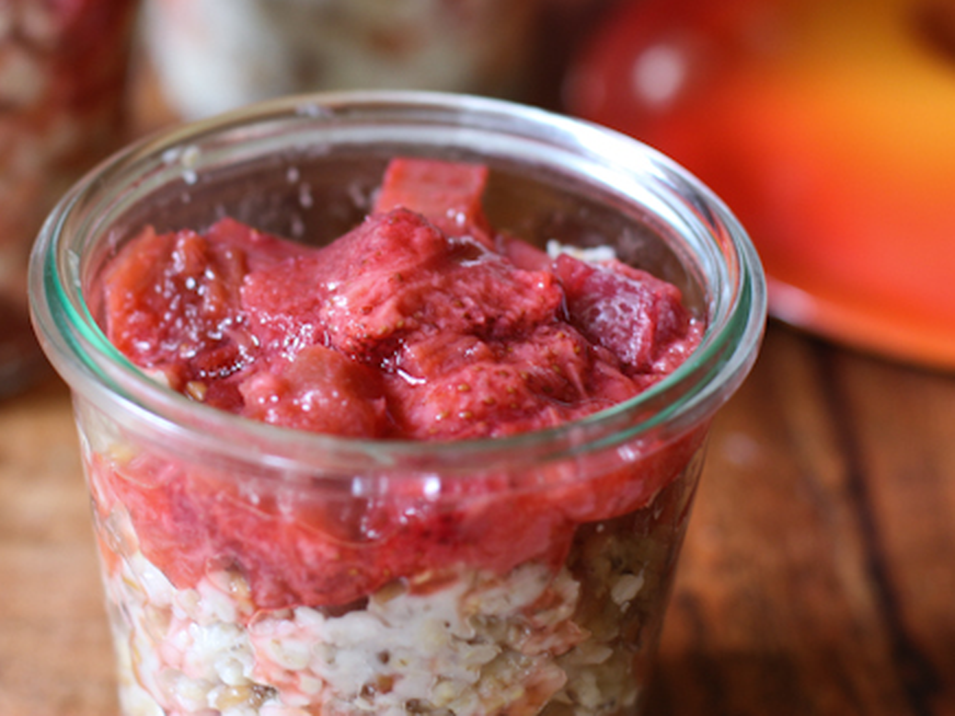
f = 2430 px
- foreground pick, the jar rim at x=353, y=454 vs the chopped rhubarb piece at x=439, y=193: The jar rim
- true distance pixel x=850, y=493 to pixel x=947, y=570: 24 mm
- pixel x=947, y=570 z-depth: 396 mm
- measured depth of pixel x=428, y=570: 284 mm
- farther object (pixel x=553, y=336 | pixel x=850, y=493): Pixel x=850, y=493
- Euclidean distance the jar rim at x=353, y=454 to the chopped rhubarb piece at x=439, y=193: 61 mm
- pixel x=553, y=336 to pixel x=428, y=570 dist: 35 mm
